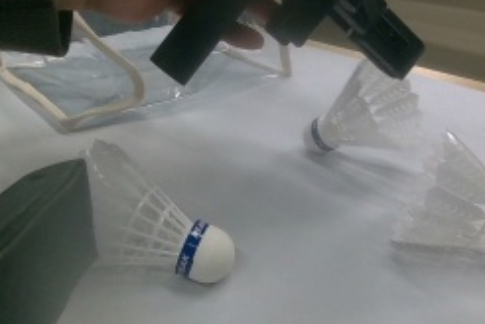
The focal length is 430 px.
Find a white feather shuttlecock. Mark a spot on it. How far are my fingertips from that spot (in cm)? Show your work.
Where the fingertips would meet: at (289, 170), depth ~ 11.2 cm
White feather shuttlecock: at (454, 220), depth ~ 20.2 cm
Ahead = object depth - fingertip depth = 20.2 - 11.2 = 9.0 cm
Right of the fingertips ~ 8.5 cm
Down from the fingertips ~ 2.9 cm
Distance = sqrt(ahead**2 + right**2 + down**2) = sqrt(9.0**2 + 8.5**2 + 2.9**2) = 12.7 cm
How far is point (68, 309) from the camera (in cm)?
18.3
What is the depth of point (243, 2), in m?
0.224
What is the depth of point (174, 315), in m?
0.184
